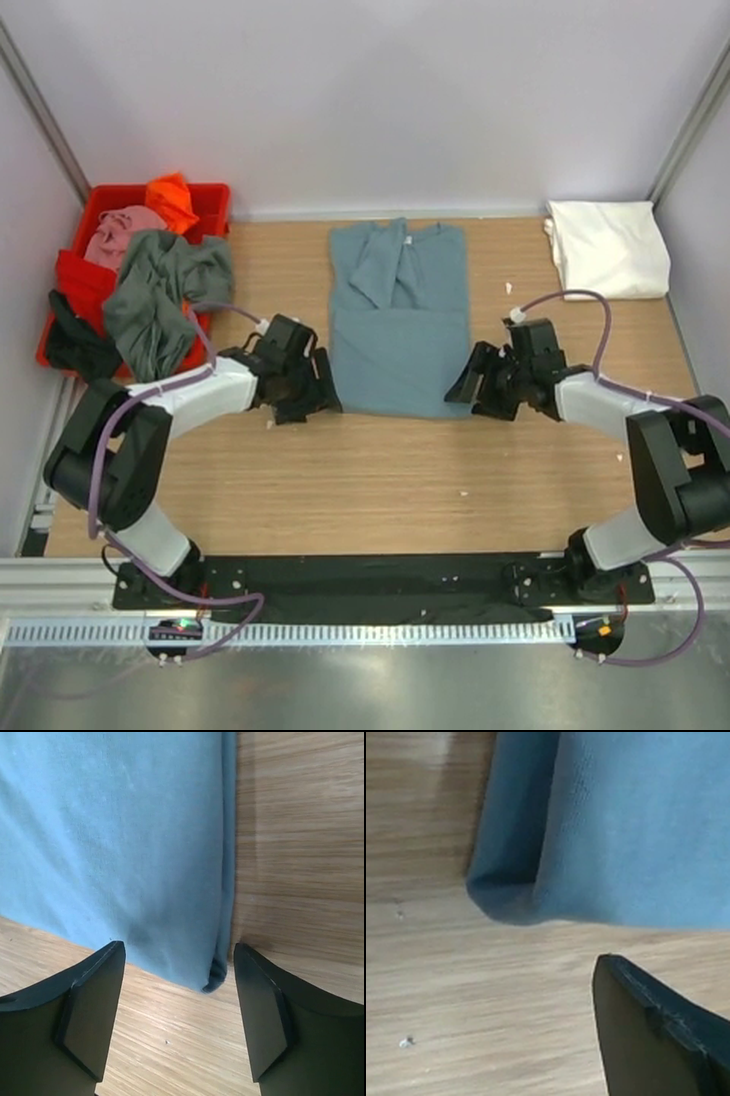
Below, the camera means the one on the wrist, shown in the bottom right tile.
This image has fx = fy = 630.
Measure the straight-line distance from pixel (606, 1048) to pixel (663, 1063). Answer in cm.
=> 4.0
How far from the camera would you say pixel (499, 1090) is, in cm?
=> 20.3
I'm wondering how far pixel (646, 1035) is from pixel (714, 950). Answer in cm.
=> 11.3
